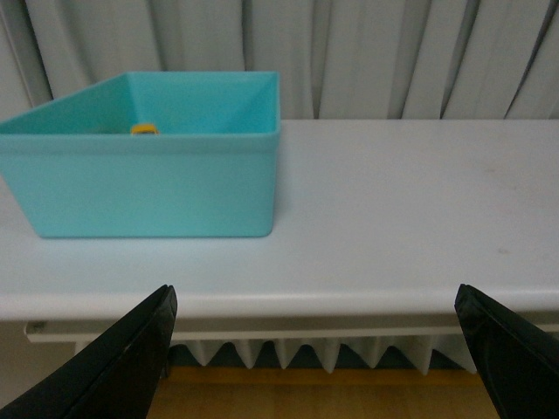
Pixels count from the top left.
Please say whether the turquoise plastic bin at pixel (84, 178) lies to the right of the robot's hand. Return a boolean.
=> False
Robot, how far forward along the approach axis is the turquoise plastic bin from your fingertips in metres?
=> 0.203 metres
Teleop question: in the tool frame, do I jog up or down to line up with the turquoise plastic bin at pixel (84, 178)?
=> Down
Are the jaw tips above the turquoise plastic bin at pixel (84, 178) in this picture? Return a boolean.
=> False
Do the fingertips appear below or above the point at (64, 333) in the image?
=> Above
